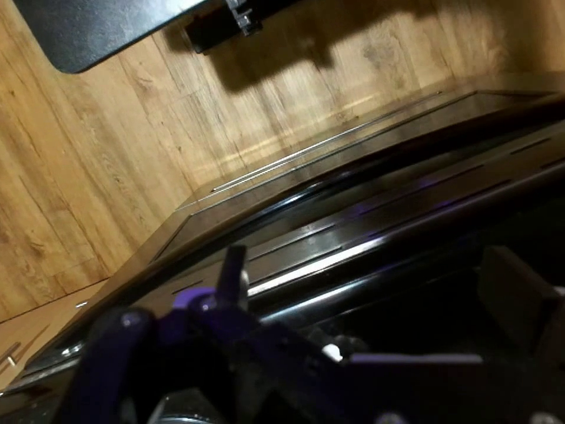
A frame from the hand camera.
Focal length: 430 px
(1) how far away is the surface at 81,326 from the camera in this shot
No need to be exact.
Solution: Approx. 43 centimetres
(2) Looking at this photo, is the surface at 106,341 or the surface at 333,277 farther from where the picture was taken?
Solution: The surface at 333,277
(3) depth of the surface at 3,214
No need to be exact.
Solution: Approx. 128 centimetres
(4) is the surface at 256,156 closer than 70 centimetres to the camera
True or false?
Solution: False
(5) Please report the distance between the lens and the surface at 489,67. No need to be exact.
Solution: Approx. 115 centimetres
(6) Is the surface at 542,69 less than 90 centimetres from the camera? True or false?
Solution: False
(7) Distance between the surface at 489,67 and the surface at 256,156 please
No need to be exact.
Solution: Approx. 67 centimetres
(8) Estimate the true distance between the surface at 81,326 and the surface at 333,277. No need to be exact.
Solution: Approx. 27 centimetres
